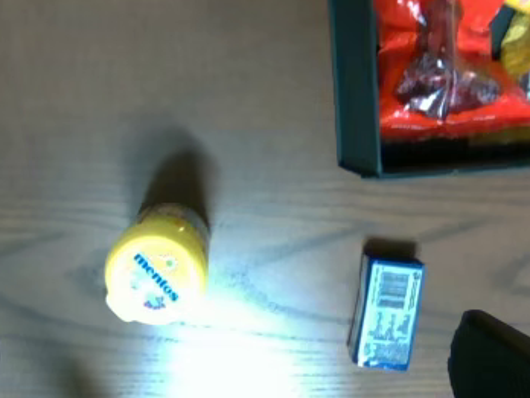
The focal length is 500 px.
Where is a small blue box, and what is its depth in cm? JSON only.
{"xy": [392, 279], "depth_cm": 33.6}
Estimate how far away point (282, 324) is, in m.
0.36
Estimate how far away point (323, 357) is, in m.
0.36
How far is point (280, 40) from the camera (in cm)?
34.5
